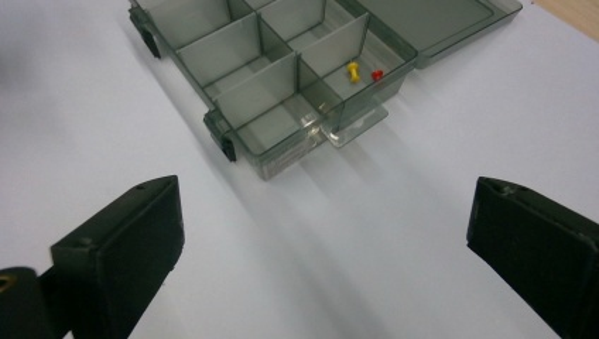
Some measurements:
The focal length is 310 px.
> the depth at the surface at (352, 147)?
22 centimeters
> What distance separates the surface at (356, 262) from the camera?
19 centimeters
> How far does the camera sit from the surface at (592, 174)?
21 centimeters
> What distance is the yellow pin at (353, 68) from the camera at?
24 centimeters
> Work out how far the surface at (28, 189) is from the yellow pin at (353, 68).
25 centimeters
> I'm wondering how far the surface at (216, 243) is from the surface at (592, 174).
26 centimeters
